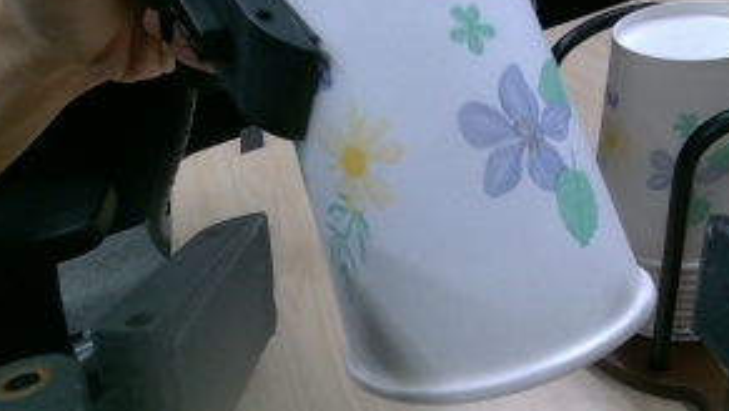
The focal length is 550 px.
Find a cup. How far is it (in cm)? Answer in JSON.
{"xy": [492, 286], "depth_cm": 10.0}
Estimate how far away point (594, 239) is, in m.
0.11
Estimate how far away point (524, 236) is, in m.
0.10
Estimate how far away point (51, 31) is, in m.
0.19
